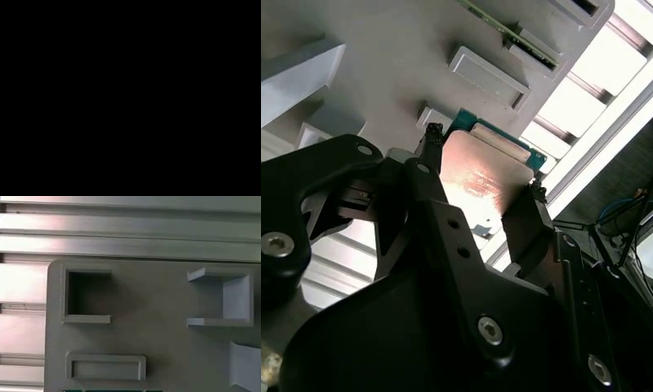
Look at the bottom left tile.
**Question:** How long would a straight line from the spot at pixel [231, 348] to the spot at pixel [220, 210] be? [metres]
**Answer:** 0.108 m

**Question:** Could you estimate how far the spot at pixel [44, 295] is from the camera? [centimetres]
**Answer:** 26.4 cm

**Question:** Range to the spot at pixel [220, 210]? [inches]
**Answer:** 11.2 in

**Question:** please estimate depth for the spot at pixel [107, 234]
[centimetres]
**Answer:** 27.4 cm

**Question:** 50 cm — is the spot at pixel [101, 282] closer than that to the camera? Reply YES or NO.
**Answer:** YES

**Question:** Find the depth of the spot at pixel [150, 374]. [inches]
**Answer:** 10.4 in

